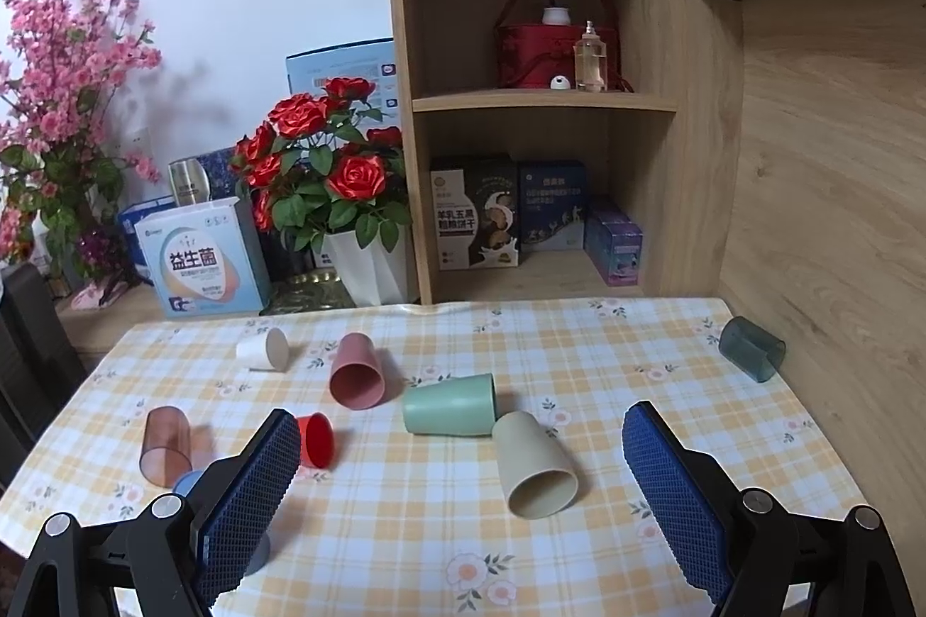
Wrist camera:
[request] To move the view from the green cup located at (455, 405) over to the white cup located at (265, 351), should the camera pan right or left?
(A) left
(B) right
[reply] (A) left
[request] If a tape measure were stretched from the red cup located at (316, 437) to the beige cup located at (537, 472), which way would it unroll in the image, right or left?
(A) left
(B) right
[reply] (B) right
[request] Which way, right or left, is the wrong direction to pan the camera to centre the red cup located at (316, 437)?
(A) left
(B) right
[reply] (B) right
[request] If this photo were cut into a left photo and a right photo, which one, right or left, would the white cup located at (265, 351) mostly fit into?
(A) left
(B) right
[reply] (A) left
[request] Suppose a depth sensor's output is colored so far things are bright and near things are dark. Which of the pink cup located at (364, 389) or the beige cup located at (537, 472) shows up darker?
(A) the beige cup
(B) the pink cup
[reply] (A) the beige cup
[request] Suppose a radar at the camera lens pinged once. Would the echo off the beige cup located at (537, 472) arrive after the echo off the white cup located at (265, 351)?
(A) no
(B) yes
[reply] (A) no
